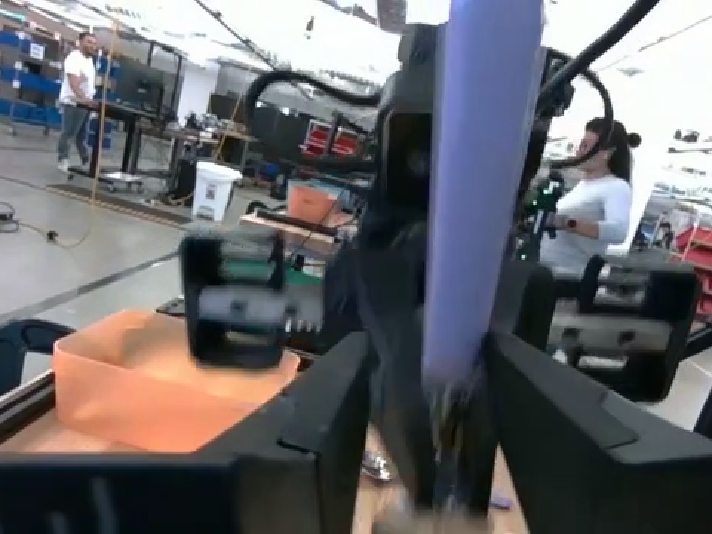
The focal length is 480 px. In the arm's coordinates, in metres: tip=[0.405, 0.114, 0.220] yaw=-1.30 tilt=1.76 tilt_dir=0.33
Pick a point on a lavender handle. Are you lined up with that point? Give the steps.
Lavender handle: at (463, 356)
Where the gripper would land if lowered straight down: (419, 400)
Gap right in the image ≈ 0.006 m
Gap up in the image ≈ -0.003 m
Image right, in the arm's axes = (cos(yaw), sin(yaw)) = (cos(-1.30), sin(-1.30)) = (0.267, -0.964)
Image up, in the arm's axes = (-sin(yaw), cos(yaw)) = (0.964, 0.267)
Move = gap right * image right + gap up * image up = 0.006 * (0.267, -0.964) + (-0.003) * (0.964, 0.267) = (-0.001, -0.007) m
Goal = tip + move = (0.405, 0.114) + (-0.001, -0.007) = (0.404, 0.107) m
Distance to move = sqrt((-0.001)^2 + (-0.007)^2) = 0.007 m
Lined up (within 0.02 m)? 0.007 < 0.02, so yes
